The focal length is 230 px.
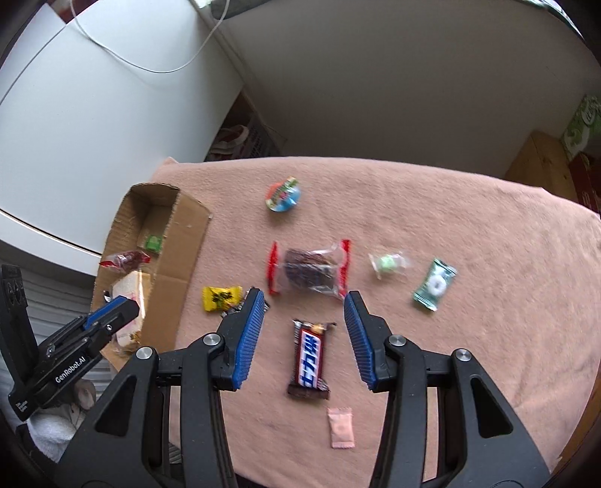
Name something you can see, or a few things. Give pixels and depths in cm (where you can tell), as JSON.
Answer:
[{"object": "small clear-wrapped green sweet", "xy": [388, 265]}, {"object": "green mint packet", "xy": [434, 285], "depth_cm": 18.4}, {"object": "red-and-blue jelly cup", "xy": [284, 195], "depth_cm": 24.4}, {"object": "pink sachet", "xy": [340, 428], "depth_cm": 16.3}, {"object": "yellow candy", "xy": [220, 297], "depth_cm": 23.9}, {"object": "white appliance", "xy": [94, 112]}]

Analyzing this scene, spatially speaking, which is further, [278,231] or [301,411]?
[278,231]

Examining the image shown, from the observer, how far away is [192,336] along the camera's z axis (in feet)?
0.797

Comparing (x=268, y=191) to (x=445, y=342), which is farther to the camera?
(x=268, y=191)

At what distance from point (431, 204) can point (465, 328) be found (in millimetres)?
130

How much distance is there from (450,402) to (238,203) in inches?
11.17

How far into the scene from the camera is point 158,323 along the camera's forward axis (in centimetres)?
21.8

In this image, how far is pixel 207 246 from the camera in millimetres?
280

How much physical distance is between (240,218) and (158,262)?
0.112m

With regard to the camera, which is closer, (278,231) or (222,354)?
(222,354)

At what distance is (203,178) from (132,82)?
0.949 ft

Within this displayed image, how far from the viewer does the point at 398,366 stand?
0.212 ft

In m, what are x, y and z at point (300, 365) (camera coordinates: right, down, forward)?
(-0.002, 0.114, 0.184)

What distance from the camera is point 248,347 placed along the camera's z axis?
0.285ft

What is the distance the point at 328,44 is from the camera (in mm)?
426

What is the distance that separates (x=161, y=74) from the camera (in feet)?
1.123

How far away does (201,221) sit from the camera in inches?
10.90

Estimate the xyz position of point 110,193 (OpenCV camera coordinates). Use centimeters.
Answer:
(-35.5, -8.2, 31.5)
